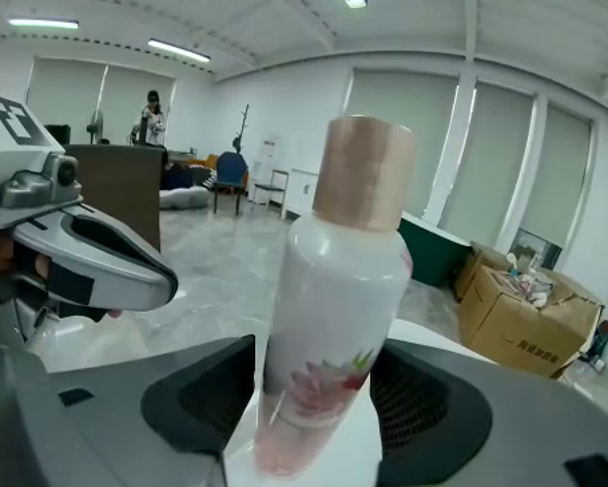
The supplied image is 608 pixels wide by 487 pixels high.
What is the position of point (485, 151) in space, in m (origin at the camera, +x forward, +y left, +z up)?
(1.705, -2.086, 1.072)

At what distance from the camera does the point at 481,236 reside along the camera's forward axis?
1.89m

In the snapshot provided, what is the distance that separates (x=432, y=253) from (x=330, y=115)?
2356mm

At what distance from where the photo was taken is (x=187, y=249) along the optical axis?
1.52m

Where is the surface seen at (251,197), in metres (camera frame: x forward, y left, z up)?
(3.487, 0.927, 0.817)

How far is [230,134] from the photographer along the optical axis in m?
4.02

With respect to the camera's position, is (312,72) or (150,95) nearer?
(150,95)

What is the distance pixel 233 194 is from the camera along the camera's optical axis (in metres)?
3.77

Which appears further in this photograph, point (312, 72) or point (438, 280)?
point (312, 72)

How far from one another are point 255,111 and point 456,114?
3.39 m

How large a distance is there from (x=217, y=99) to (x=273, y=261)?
489.6 cm

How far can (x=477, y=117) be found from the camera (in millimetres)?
1669

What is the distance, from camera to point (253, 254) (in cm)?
168.0

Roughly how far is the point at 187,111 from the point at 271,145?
9.506 feet

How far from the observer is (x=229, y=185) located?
2456 millimetres

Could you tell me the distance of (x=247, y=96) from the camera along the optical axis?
3574 millimetres

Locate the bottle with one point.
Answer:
[328,305]

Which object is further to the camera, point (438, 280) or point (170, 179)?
point (170, 179)
